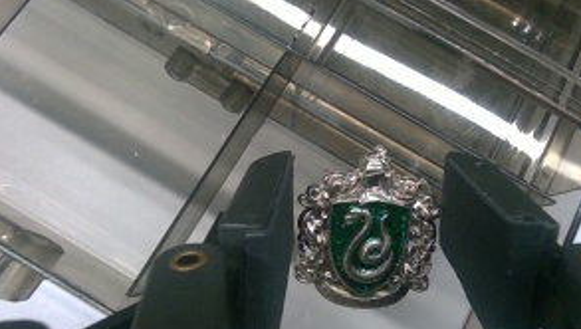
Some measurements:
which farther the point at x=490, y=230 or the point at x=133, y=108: The point at x=133, y=108.
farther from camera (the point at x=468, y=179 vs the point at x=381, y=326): The point at x=381, y=326.
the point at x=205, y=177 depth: 7 inches.
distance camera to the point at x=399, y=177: 3 inches.
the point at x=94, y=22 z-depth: 8 inches.
